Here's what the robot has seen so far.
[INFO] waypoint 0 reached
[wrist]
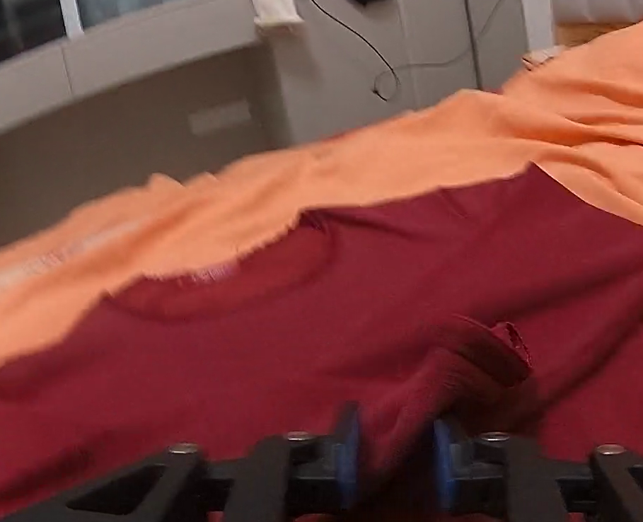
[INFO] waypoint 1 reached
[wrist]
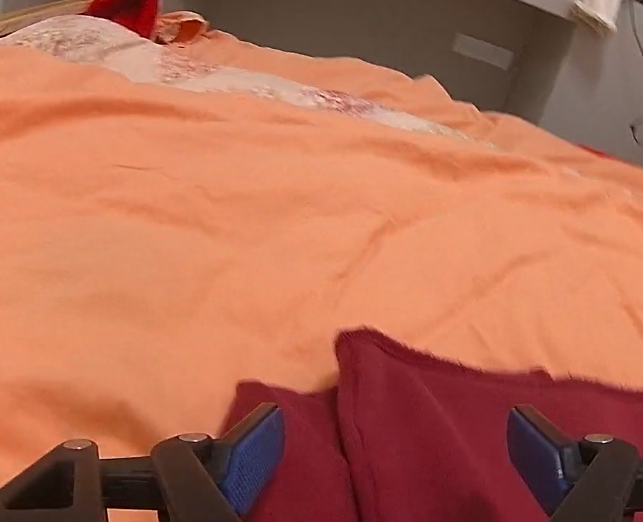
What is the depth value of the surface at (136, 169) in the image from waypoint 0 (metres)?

Around 2.19 m.

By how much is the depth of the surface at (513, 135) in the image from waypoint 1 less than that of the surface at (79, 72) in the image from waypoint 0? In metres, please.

0.44 m.

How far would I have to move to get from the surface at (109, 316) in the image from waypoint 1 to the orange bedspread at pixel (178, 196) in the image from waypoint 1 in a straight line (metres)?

Around 0.13 m.

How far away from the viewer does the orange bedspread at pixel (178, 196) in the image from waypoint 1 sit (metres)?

Around 0.35 m.

